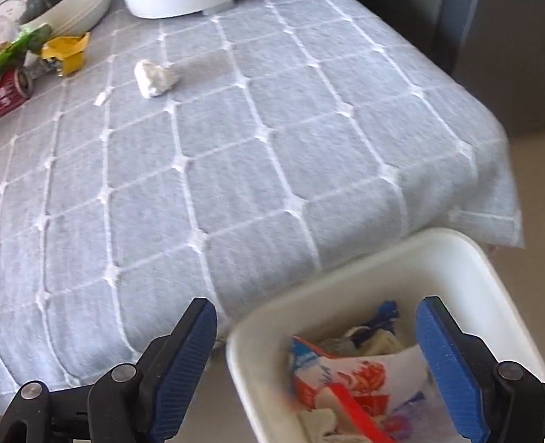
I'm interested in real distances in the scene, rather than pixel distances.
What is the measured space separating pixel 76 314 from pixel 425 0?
586mm

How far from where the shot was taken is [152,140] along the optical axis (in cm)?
28.5

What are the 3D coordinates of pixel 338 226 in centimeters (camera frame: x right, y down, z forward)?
(4.3, 0.3, 22.4)

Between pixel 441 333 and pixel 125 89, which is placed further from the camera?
pixel 125 89

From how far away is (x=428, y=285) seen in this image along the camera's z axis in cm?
32.7

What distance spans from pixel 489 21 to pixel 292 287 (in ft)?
1.378

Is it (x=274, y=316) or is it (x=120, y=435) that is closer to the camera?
(x=120, y=435)

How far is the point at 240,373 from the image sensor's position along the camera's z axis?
0.764 ft

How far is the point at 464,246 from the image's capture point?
10.14 inches

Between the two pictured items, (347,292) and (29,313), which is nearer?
(29,313)

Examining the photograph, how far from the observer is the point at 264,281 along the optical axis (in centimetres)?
22.0

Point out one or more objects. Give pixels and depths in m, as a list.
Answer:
- white bin (496, 285): 0.237 m

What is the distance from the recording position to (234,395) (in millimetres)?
457

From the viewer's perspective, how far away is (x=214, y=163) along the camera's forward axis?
26.2 cm

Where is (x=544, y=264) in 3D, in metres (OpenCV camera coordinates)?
(0.475, 0.082, 0.475)

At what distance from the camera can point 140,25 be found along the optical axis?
1.295 ft

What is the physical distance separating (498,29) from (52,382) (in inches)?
24.94

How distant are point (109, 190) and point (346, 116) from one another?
203mm
